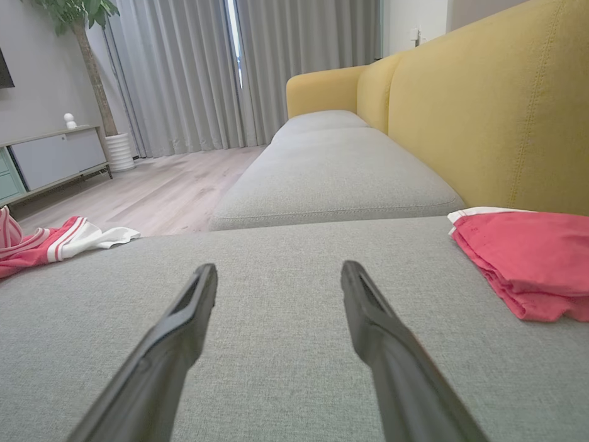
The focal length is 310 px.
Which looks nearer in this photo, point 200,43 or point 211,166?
point 211,166

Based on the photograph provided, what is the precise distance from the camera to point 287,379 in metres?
0.210

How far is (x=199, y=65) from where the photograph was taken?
3.493m

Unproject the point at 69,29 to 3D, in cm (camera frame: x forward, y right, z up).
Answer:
(292.9, -216.8, 185.0)

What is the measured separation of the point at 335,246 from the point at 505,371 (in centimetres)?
21.3

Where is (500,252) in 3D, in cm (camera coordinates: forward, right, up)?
(30.3, 19.6, -3.1)

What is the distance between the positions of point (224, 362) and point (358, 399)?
0.330 feet

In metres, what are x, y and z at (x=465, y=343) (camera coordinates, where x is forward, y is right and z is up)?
(0.230, 0.127, -0.091)

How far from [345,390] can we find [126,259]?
34.0cm

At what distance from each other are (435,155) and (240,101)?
3.118m

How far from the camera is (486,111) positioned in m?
0.624

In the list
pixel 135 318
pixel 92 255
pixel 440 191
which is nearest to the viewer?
pixel 135 318

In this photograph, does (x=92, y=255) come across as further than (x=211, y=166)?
No

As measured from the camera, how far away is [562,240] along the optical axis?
28.3cm

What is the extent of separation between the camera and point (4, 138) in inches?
86.98

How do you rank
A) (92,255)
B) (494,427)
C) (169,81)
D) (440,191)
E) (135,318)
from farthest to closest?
(169,81)
(440,191)
(92,255)
(135,318)
(494,427)

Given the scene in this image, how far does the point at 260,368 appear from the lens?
22.0 cm

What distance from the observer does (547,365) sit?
0.681 feet

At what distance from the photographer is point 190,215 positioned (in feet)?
5.592

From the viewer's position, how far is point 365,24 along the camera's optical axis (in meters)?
3.276

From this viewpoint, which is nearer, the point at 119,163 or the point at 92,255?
the point at 92,255

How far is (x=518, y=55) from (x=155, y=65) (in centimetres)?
383.6

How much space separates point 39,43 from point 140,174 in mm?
1347
